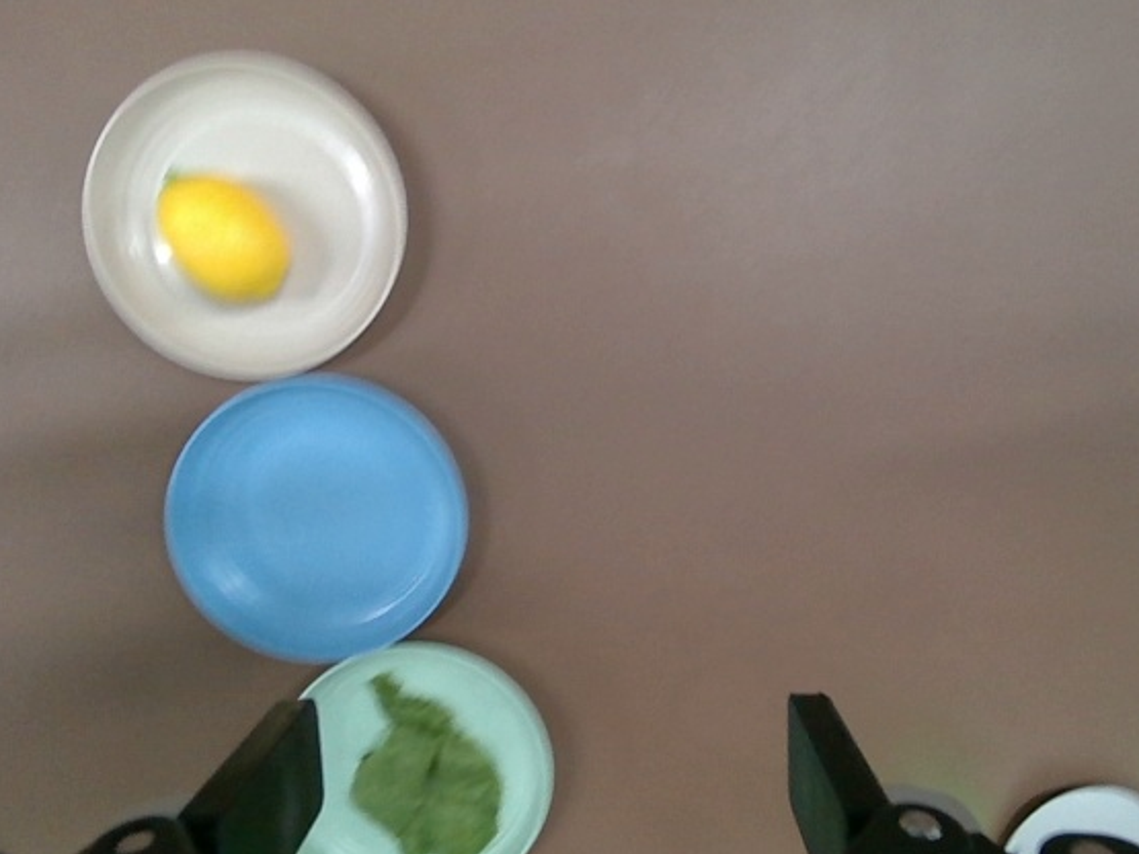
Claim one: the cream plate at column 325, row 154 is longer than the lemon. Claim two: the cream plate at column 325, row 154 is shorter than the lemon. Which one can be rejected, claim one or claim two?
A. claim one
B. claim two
B
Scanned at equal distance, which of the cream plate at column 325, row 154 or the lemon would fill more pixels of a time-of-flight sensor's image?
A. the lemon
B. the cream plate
B
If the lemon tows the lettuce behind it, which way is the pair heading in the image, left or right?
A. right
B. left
B
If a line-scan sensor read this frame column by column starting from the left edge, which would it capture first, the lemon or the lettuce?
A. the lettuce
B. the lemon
B
